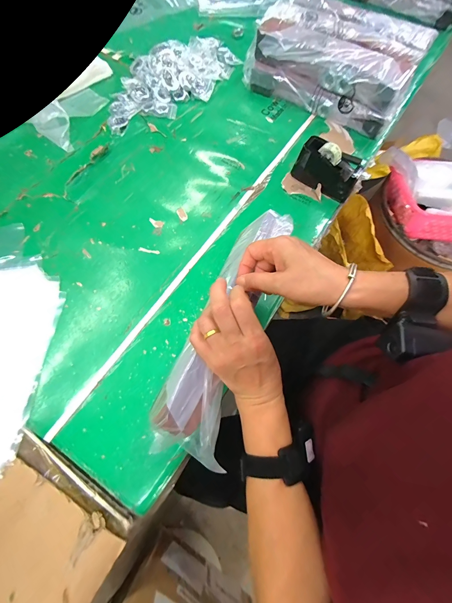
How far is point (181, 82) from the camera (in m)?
0.59
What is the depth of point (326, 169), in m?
0.47
